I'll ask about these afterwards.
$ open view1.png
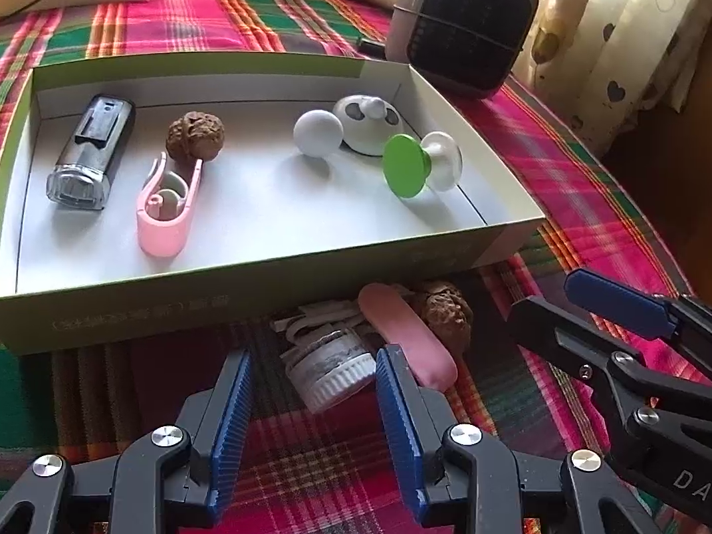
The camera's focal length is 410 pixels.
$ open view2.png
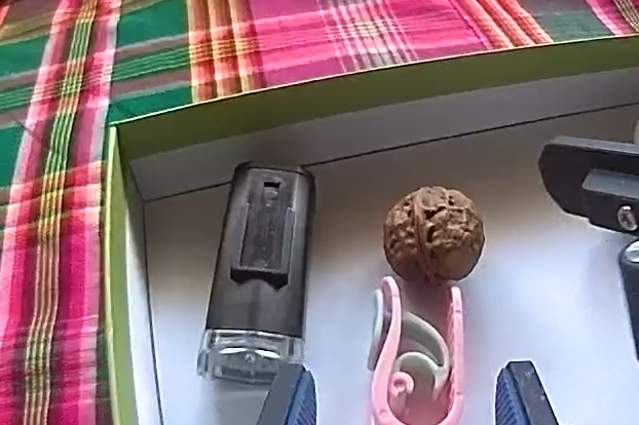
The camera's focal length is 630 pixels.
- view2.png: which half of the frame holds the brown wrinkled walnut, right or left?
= right
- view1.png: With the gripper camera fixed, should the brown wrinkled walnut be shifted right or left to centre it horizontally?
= right
